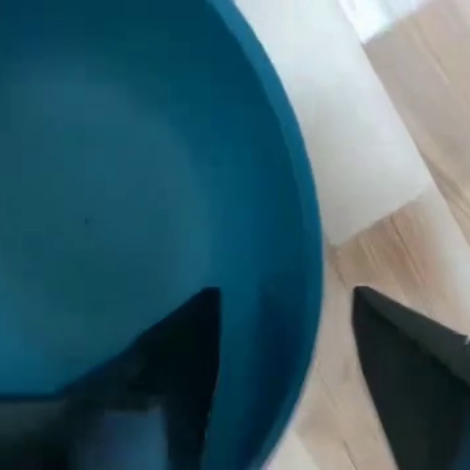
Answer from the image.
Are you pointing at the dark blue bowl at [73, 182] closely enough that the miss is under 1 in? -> no
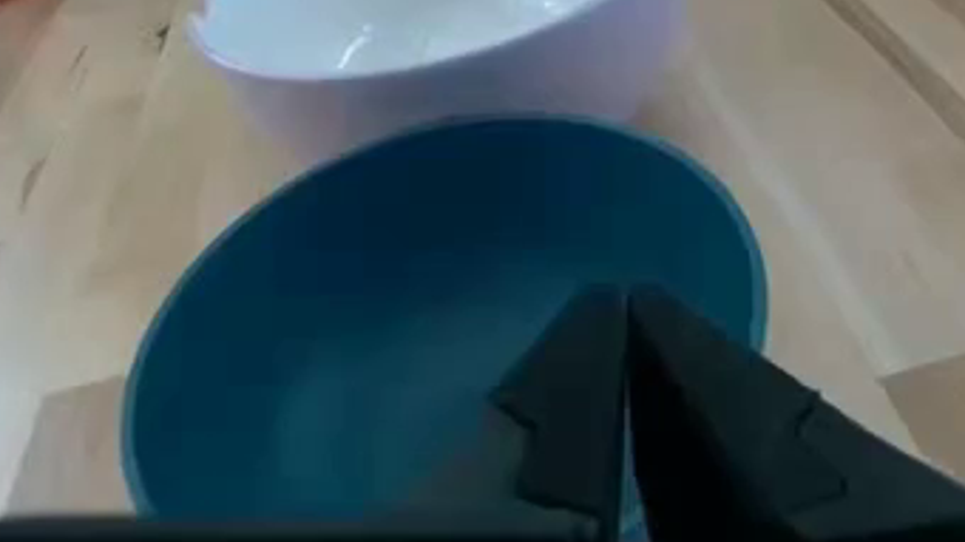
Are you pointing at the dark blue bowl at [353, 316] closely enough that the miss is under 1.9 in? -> no
